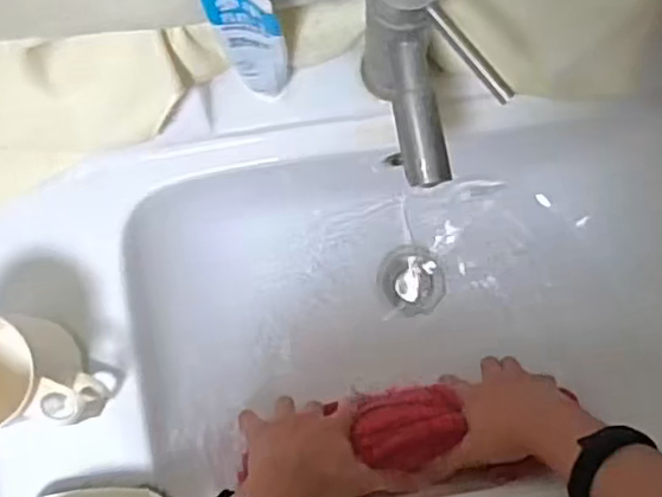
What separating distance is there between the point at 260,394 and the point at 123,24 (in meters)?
0.343

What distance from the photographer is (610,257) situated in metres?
0.659

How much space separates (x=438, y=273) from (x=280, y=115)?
22.1cm

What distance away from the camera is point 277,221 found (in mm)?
711

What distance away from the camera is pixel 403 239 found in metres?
0.727

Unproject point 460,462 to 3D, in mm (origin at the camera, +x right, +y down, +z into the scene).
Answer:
(106, 174, 595)

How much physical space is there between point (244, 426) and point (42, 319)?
7.31 inches

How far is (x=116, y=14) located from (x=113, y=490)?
335mm

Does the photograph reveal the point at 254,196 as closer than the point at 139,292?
No

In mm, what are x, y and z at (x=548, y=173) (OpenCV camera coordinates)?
(200, -68, 678)

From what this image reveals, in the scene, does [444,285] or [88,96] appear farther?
[444,285]

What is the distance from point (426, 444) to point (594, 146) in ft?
0.978

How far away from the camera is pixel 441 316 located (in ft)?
2.364

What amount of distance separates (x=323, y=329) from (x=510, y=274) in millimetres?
186

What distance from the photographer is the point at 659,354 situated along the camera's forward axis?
0.633 metres

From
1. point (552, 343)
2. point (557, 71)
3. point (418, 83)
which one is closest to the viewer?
point (418, 83)

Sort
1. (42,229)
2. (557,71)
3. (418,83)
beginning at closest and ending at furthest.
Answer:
(418,83)
(557,71)
(42,229)

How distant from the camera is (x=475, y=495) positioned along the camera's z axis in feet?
1.972

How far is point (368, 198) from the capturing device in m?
0.723

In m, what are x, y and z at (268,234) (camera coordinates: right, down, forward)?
(-0.056, -0.012, 0.708)

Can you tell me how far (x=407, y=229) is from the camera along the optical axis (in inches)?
28.55

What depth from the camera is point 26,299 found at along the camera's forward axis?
0.611 m

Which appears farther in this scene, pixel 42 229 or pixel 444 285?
pixel 444 285
